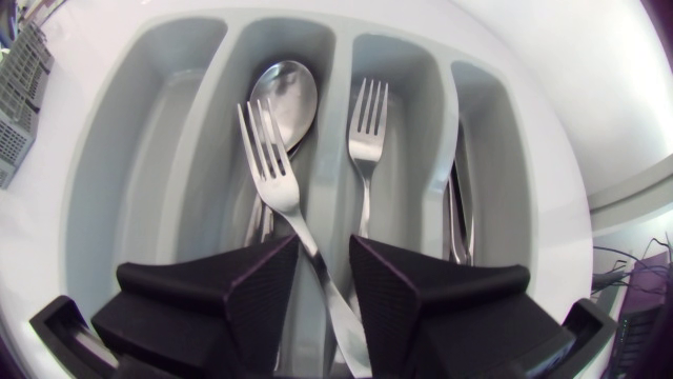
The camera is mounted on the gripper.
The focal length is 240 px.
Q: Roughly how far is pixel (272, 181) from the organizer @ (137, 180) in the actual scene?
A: About 11.1 centimetres.
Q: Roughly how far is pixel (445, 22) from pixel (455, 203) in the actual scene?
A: About 25.7 centimetres.
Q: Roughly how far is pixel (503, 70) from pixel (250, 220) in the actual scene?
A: About 34.3 centimetres.
